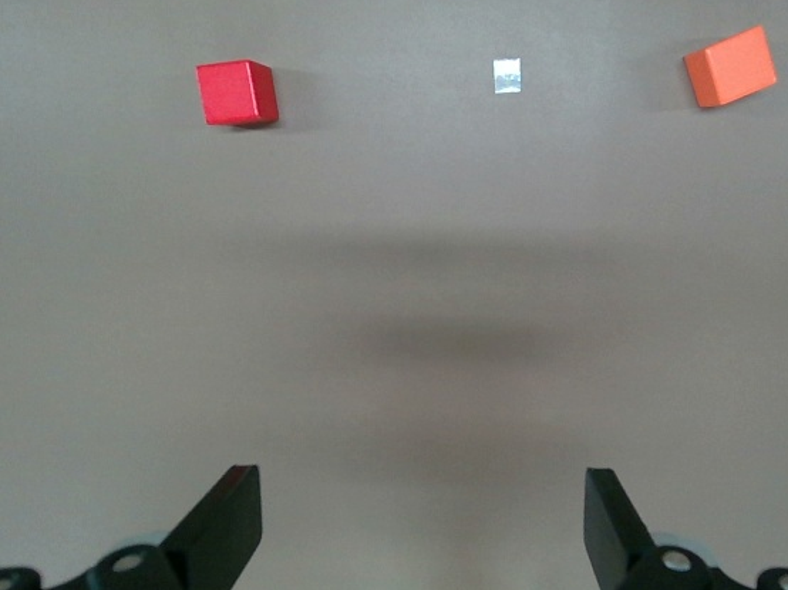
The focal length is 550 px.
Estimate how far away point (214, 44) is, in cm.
50.8
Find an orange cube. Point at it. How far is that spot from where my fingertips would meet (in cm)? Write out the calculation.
Where the fingertips would meet: pixel (425, 480), depth ~ 16.4 cm
Orange cube: pixel (731, 67), depth ~ 45.9 cm
Forward = object depth - fingertip depth = 45.9 - 16.4 = 29.5 cm
Right of the fingertips ~ 23.9 cm
Down from the fingertips ~ -23.4 cm
Straight-line distance = sqrt(forward**2 + right**2 + down**2) = sqrt(29.5**2 + 23.9**2 + (-23.4)**2) = 44.6 cm
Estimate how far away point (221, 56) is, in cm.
51.1
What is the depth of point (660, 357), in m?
0.570
